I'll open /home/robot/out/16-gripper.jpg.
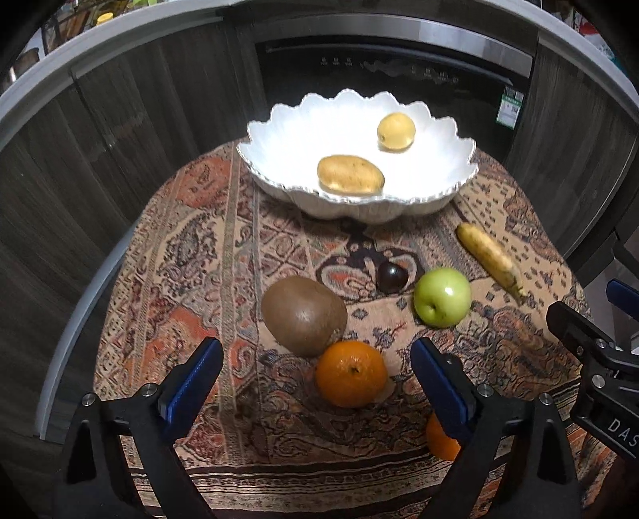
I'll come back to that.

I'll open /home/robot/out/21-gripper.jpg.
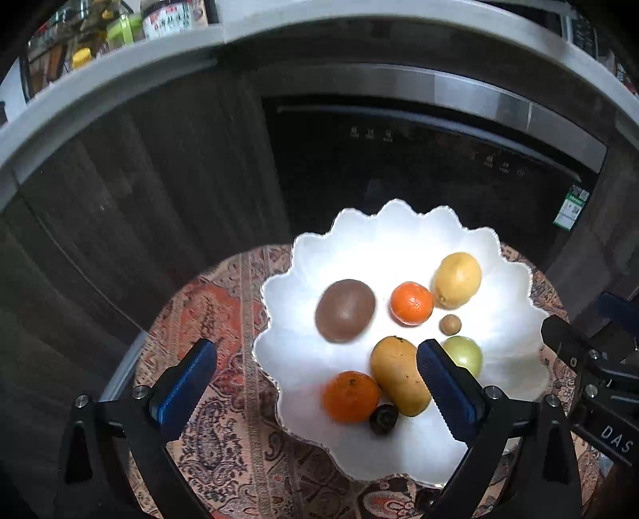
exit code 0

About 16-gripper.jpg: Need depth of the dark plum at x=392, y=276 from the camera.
19.6 centimetres.

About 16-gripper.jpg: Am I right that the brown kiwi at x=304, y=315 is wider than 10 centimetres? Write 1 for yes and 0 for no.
0

